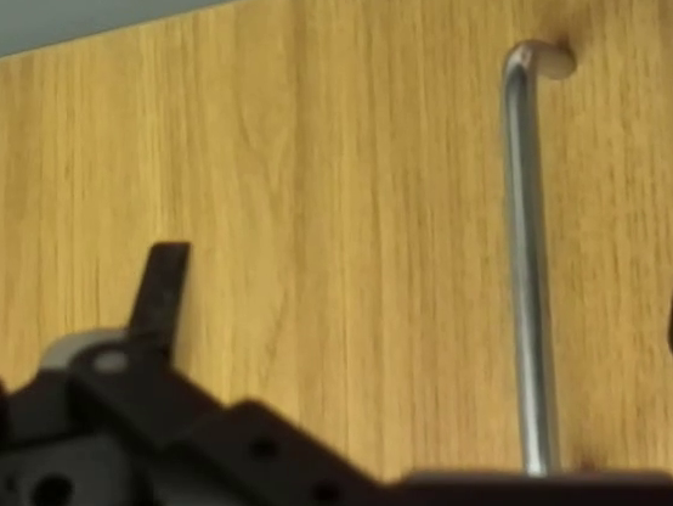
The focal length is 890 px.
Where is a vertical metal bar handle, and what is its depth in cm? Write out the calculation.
Pixel: (529, 258)
Edge pixels: (522, 449), (539, 40)
Apparent size = sqrt((539 - 522)^2 + (449 - 40)^2) = 409 px
Real size ≈ 9.4 cm
Depth = focal length * real size / apparent size = 890 * 9.4 / 409 = 20.5 cm
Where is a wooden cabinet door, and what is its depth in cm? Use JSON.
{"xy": [263, 185], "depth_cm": 28.4}
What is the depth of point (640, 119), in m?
0.216
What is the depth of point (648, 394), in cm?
21.2
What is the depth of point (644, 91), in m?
0.215
